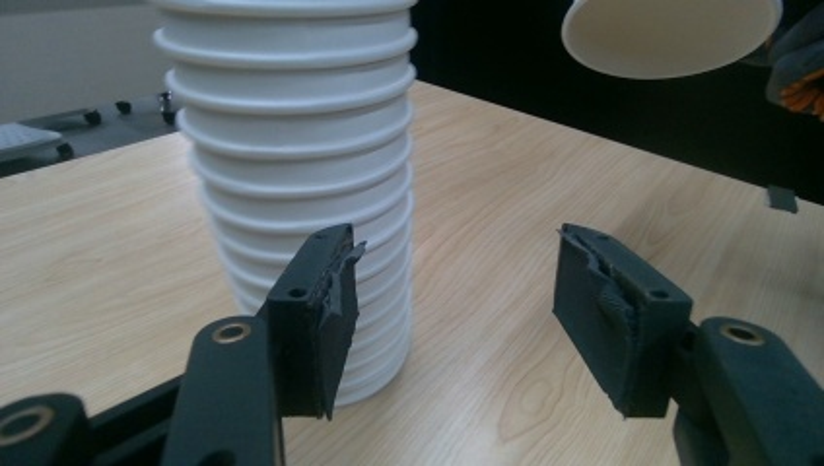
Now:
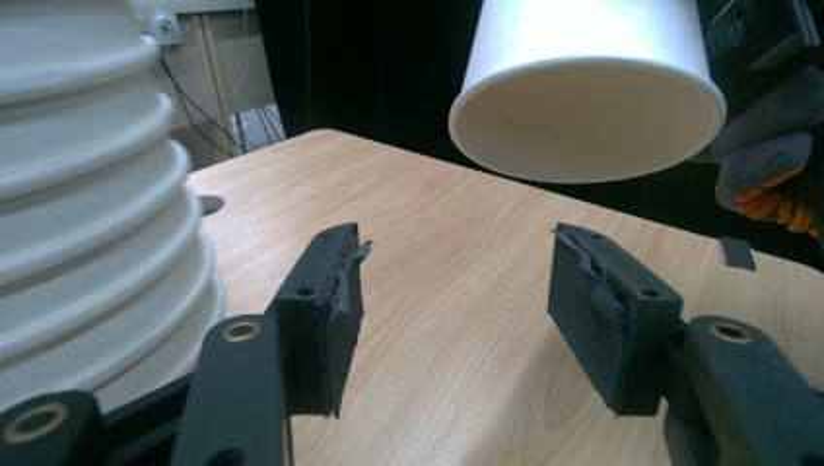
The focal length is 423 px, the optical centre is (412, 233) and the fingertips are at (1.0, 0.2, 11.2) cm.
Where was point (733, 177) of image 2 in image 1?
[782, 74]
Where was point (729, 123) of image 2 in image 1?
[788, 27]
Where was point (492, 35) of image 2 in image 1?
out of view
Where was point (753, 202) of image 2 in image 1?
[795, 96]
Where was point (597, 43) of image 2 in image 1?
out of view
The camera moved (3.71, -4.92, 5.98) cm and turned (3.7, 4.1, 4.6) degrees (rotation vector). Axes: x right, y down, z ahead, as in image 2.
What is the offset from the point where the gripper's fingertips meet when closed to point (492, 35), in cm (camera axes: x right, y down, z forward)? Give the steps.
In image 1: out of view, so can't triangulate
Estimated depth ≈ 14.1 cm
Right of the camera = (x − centre x) × depth ÷ focal length = (492 − 412) × 14.1 ÷ 423 = 2.7 cm
Down from the camera = (y − centre y) × depth ÷ focal length = (35 − 233) × 14.1 ÷ 423 = -6.6 cm
Offset = (right, down, depth) − fingertips = (2.7, -6.6, 14.1) − (1.0, 0.2, 11.2) = (1.7, -6.8, 2.9) cm
Between the fingers? no
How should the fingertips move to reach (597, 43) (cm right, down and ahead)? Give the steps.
In image 1: out of view, so can't triangulate
Estimated depth ≈ 11.8 cm
Right of the camera = (x − centre x) × depth ÷ focal length = (597 − 412) × 11.8 ÷ 423 = 5.2 cm
Down from the camera = (y − centre y) × depth ÷ focal length = (43 − 233) × 11.8 ÷ 423 = -5.3 cm
Offset = (right, down, depth) − fingertips = (5.2, -5.3, 11.8) − (1.0, 0.2, 11.2) = (4.2, -5.5, 0.6) cm
Between the fingers? no
